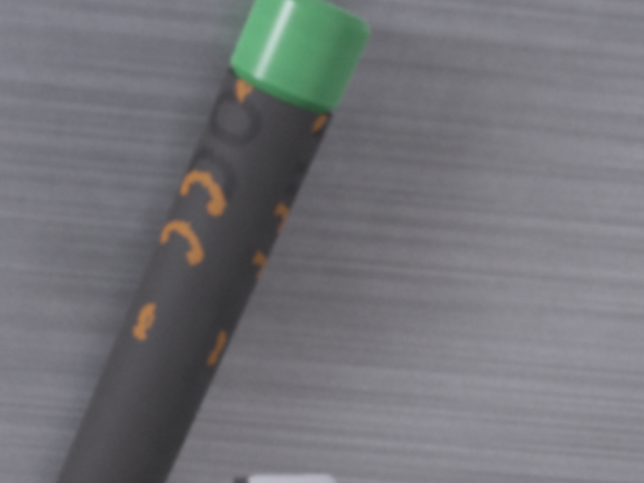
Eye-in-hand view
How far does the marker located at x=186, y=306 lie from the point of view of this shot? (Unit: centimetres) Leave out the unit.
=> 12.1
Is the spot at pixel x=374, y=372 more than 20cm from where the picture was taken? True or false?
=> False
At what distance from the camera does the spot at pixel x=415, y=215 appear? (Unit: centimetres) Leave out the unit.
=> 13.4
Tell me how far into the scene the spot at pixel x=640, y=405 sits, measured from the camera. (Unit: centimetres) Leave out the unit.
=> 14.5
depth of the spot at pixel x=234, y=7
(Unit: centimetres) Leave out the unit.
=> 12.4
